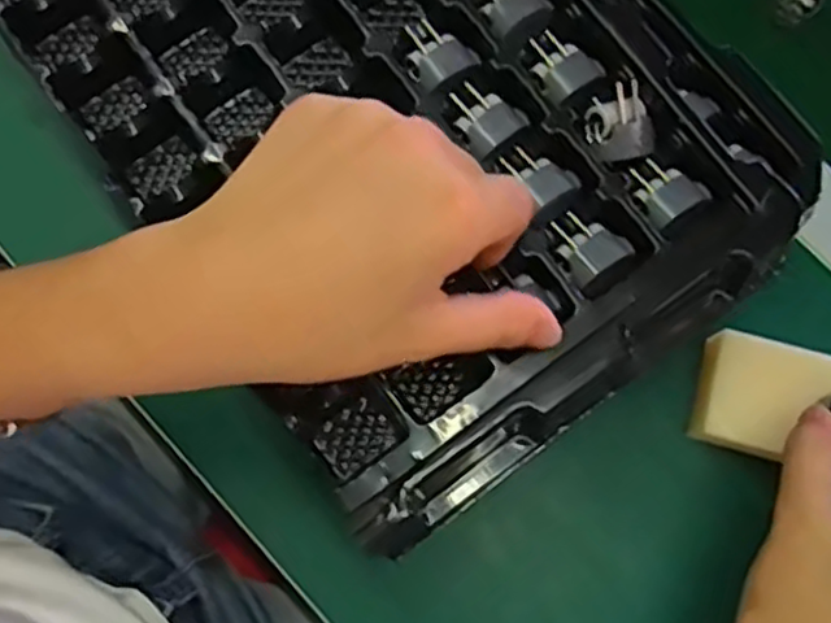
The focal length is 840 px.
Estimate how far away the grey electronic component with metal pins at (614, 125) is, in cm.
32.3
